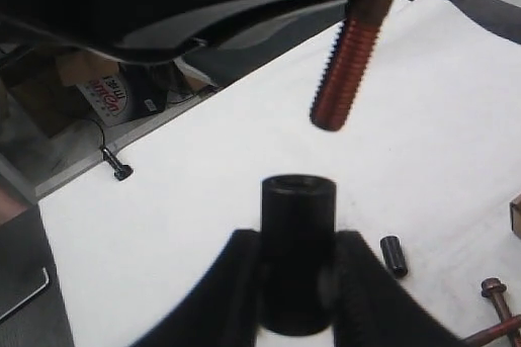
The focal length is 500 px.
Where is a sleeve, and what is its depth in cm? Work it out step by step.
Location: (299, 202)
Opposite edges: (294, 335), (299, 174)
Size in the image = √((299 - 294)² + (335 - 174)²) = 161 px
Real size ≈ 3.5 cm
Distance from the camera = focal length × real size / size in the image = 500 × 3.5 / 161 = 10.9 cm
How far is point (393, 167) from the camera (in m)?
0.527
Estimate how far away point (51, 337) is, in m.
0.510
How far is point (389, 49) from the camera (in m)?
0.664
